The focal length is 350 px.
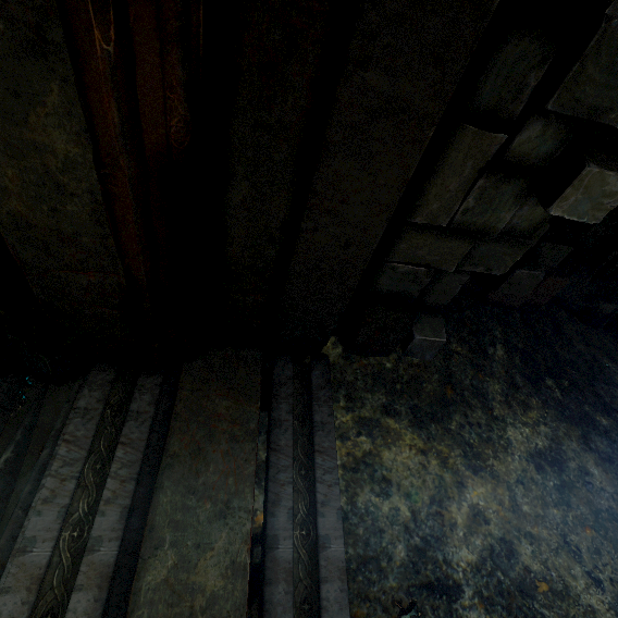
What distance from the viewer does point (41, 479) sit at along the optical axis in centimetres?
233

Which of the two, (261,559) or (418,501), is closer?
(261,559)

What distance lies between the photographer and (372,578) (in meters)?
2.18

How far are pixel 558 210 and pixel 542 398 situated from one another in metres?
2.28

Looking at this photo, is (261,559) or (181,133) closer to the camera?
(181,133)

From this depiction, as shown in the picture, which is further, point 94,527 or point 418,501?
point 418,501

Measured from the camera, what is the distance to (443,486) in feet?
8.61

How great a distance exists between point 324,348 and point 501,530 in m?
1.83

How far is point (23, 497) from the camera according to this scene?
2247 millimetres

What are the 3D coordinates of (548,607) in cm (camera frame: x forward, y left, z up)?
(228, -155, -193)

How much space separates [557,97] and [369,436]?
2.41 m

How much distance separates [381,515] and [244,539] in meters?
0.95

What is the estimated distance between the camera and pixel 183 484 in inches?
85.6

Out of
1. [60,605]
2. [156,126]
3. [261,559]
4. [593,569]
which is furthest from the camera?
[593,569]

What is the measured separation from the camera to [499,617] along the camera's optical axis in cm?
218

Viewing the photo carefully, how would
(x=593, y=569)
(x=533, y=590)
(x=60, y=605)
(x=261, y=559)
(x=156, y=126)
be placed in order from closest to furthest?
(x=156, y=126) < (x=60, y=605) < (x=261, y=559) < (x=533, y=590) < (x=593, y=569)

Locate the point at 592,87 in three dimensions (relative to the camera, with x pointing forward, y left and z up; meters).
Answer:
(1.60, -1.31, 1.03)

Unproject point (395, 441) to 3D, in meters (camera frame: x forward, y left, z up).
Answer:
(2.79, -0.69, -1.05)

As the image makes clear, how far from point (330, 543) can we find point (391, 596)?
47 cm

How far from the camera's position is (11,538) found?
6.95 feet

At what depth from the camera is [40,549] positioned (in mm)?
1844

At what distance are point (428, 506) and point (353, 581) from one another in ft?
2.40

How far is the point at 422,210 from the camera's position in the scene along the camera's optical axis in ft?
7.28
